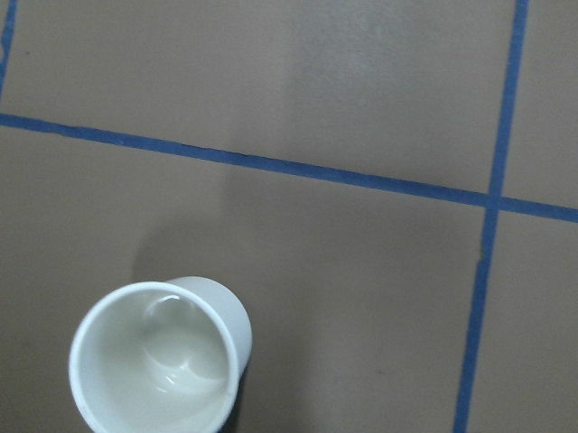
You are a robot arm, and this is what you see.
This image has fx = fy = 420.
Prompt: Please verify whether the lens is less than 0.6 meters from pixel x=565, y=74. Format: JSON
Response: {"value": true}

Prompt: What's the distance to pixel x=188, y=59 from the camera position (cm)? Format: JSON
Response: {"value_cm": 32.7}

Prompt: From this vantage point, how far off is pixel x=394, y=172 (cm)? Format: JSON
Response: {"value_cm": 31.5}

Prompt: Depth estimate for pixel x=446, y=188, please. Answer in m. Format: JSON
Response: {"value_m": 0.312}

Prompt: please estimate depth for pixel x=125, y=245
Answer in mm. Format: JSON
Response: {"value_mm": 323}

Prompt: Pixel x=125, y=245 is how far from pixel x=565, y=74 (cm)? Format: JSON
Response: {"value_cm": 35.8}

